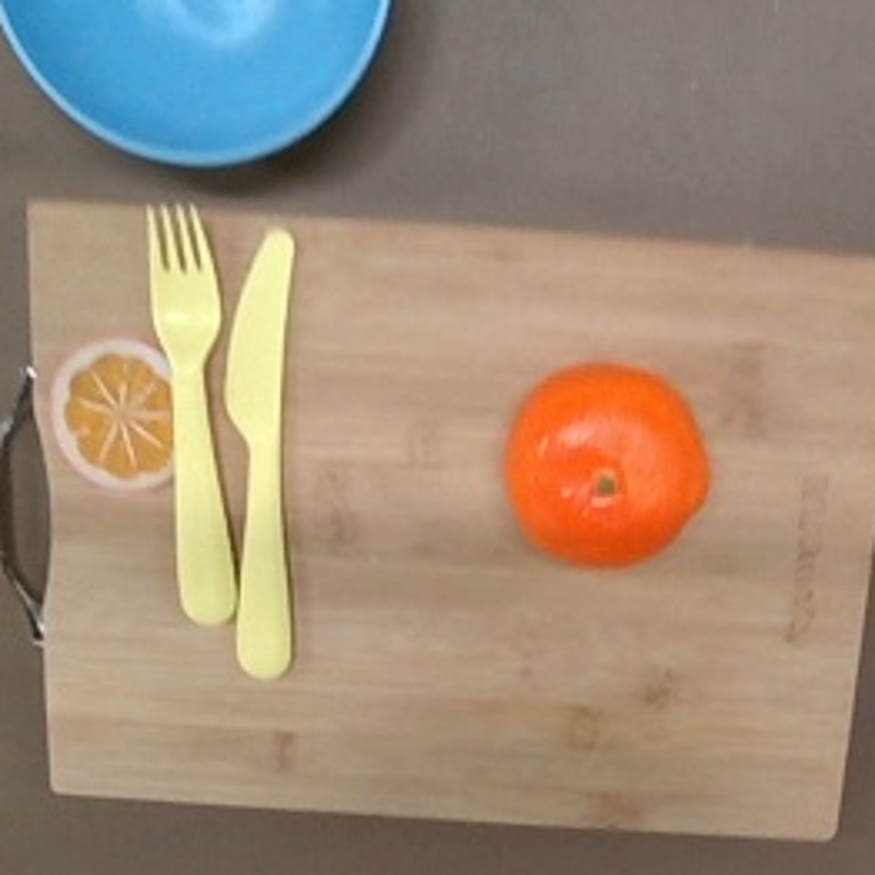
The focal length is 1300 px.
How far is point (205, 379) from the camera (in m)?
0.492
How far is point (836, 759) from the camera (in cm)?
53.5
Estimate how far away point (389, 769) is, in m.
0.535
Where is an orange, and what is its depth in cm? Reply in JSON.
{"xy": [609, 459], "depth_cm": 44.7}
